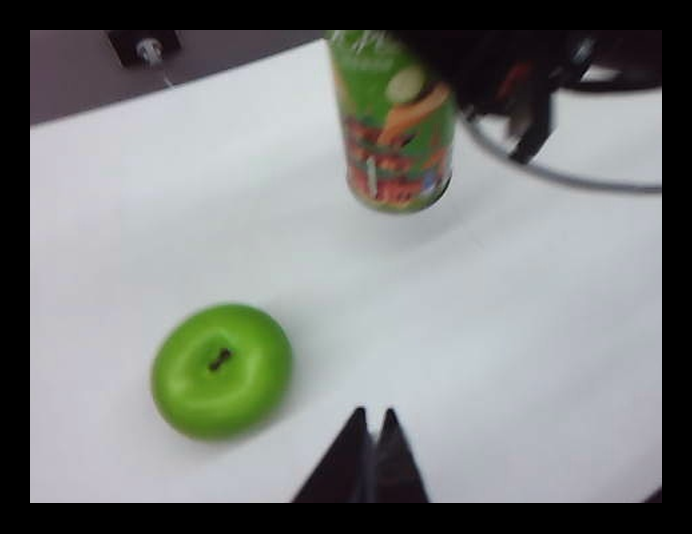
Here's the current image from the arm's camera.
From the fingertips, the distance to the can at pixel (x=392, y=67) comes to 8 inches.
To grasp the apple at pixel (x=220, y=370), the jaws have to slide left.
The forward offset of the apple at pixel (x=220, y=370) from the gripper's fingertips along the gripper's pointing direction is 7 inches.
